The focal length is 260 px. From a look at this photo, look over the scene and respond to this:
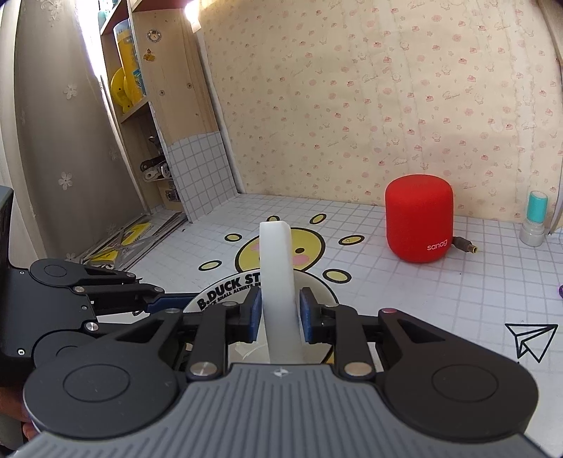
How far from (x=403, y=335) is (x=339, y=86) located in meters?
0.351

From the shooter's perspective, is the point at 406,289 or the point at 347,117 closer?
the point at 406,289

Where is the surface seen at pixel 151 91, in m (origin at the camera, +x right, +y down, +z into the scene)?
(-0.236, -0.249, 0.383)

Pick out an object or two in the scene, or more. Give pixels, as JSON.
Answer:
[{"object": "small teal-capped stamp", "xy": [535, 224]}]

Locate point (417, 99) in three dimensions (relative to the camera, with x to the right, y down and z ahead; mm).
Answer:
(172, -165, 272)

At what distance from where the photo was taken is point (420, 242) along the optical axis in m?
0.240

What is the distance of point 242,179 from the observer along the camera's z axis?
0.565 meters

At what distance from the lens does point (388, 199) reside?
0.256 meters

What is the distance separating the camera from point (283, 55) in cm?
33.9

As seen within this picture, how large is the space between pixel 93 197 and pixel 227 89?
389 millimetres

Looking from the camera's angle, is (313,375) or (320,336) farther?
(320,336)

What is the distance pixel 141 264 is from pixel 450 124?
1.657 ft

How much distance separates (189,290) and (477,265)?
0.341 metres

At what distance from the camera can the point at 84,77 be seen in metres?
0.377

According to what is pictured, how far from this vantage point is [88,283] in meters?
0.136

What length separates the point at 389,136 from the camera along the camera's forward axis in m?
0.326

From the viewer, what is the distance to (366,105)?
1.053 ft

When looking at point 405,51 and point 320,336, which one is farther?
point 405,51
